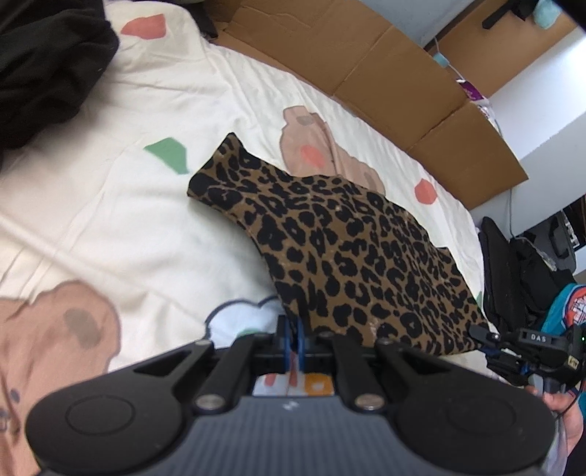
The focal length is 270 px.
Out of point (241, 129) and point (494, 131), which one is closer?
point (241, 129)

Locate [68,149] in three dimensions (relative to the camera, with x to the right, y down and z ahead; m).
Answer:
(-0.185, -0.090, 0.157)

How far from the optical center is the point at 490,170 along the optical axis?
1.455ft

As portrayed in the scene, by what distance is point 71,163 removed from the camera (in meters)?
0.155

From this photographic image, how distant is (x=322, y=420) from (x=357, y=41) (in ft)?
1.815

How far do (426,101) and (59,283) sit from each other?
0.581 m

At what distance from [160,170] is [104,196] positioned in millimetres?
52

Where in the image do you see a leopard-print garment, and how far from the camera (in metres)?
(352, 249), 0.228 metres

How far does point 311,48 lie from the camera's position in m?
0.412

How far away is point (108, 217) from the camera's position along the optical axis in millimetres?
159

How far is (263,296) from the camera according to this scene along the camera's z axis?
0.631ft

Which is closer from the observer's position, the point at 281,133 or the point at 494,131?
the point at 281,133

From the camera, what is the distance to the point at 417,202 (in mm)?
400

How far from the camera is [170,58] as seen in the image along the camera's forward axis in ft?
0.851

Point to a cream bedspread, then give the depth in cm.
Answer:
(110, 205), 16.3 cm

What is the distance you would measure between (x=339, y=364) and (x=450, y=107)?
535mm

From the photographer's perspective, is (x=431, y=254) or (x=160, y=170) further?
(x=431, y=254)

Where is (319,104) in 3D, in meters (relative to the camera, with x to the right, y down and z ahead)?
(0.049, -0.243, 0.380)

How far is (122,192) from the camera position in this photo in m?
0.171

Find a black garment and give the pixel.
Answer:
[48,62]
